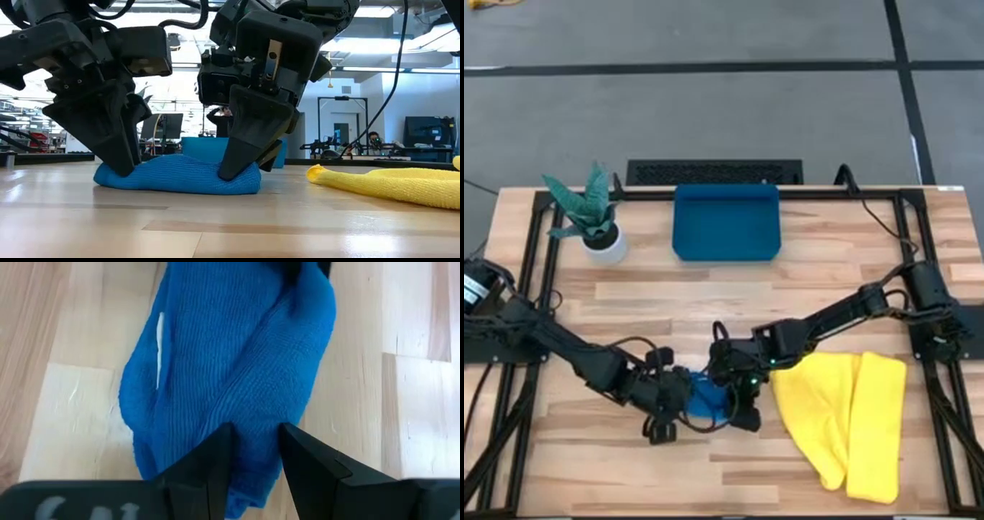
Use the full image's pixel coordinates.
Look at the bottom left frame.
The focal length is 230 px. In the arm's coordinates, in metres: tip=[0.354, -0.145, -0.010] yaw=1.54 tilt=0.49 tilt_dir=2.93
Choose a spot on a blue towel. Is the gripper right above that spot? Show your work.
Blue towel: pixel (237, 369)
Spot straight below the gripper: (253, 434)
Error right in the picture ≈ -0.007 m
Error up in the picture ≈ 0.031 m
Picture right, in the arm's axes = (cos(yaw), sin(yaw)) = (cos(1.54), sin(1.54)) = (0.031, 1.000)
Picture up, in the arm's axes = (-sin(yaw), cos(yaw)) = (-1.000, 0.031)
Move = error right · picture right + error up · picture up = -0.007 · (0.031, 1.000) + 0.031 · (-1.000, 0.031) = (-0.031, -0.006) m
New position = tip + move = (0.354, -0.145) + (-0.031, -0.006) = (0.323, -0.151) m
Distance to move = √((-0.031)² + (-0.006)²) = 0.032 m
Lined up (within 0.02 m)? 0.032 ≥ 0.02, so no
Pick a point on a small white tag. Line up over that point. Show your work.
Small white tag: pixel (159, 341)
Spot straight below the gripper: (253, 434)
Error right in the picture ≈ -0.046 m
Error up in the picture ≈ 0.048 m
Picture right, in the arm's axes = (cos(yaw), sin(yaw)) = (cos(1.54), sin(1.54)) = (0.031, 1.000)
Picture up, in the arm's axes = (-sin(yaw), cos(yaw)) = (-1.000, 0.031)
Move = error right · picture right + error up · picture up = -0.046 · (0.031, 1.000) + 0.048 · (-1.000, 0.031) = (-0.049, -0.045) m
New position = tip + move = (0.354, -0.145) + (-0.049, -0.045) = (0.305, -0.190) m
Distance to move = √((-0.049)² + (-0.045)²) = 0.067 m
Lined up already (within 0.02 m)? 0.067 ≥ 0.02, so no
